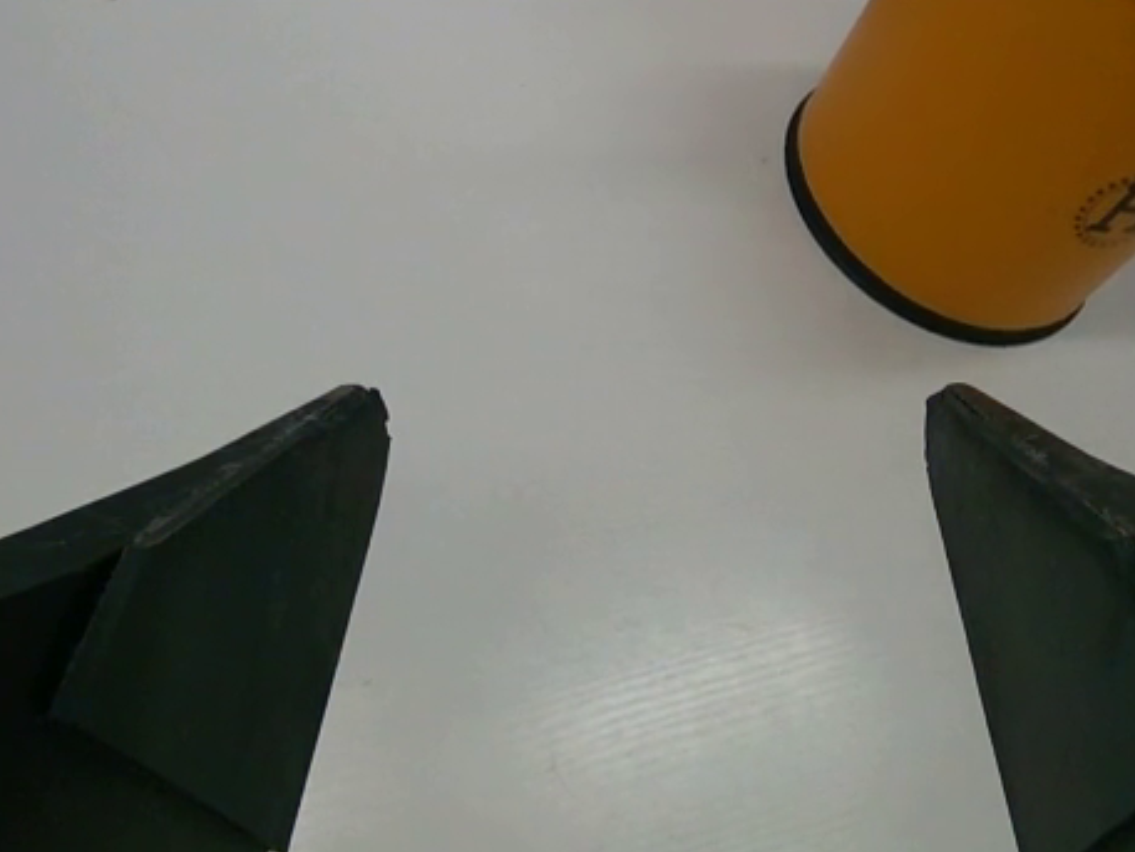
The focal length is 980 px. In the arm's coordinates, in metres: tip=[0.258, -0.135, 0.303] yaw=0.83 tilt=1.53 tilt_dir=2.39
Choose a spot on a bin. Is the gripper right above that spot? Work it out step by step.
Bin: pixel (1049, 75)
Spot straight below the gripper: (445, 770)
Error right in the picture: about 0.214 m
Error up in the picture: about 0.271 m
Picture right, in the arm's axes = (cos(yaw), sin(yaw)) = (cos(0.83), sin(0.83)) = (0.675, 0.738)
Picture up, in the arm's axes = (-sin(yaw), cos(yaw)) = (-0.738, 0.675)
Move = error right * picture right + error up * picture up = 0.214 * (0.675, 0.738) + 0.271 * (-0.738, 0.675) = (-0.056, 0.341) m
New position = tip + move = (0.258, -0.135) + (-0.056, 0.341) = (0.202, 0.206) m
Distance to move = sqrt((-0.056)^2 + 0.341^2) = 0.346 m
Lined up (within 0.02 m)? 0.346 >= 0.02, so no
